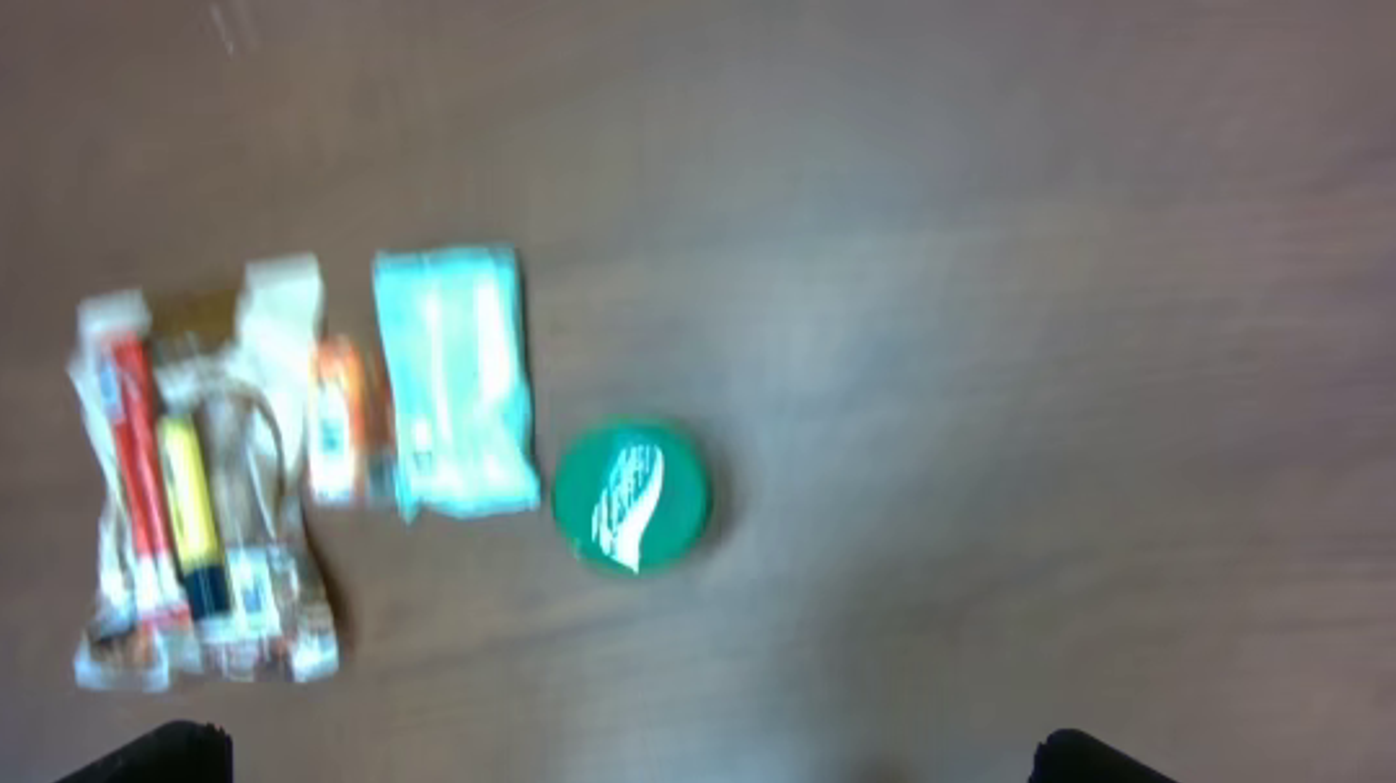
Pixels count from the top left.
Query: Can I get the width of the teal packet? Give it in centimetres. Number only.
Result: 6.8
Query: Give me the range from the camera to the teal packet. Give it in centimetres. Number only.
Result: 41.8
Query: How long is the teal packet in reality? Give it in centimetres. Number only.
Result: 13.7
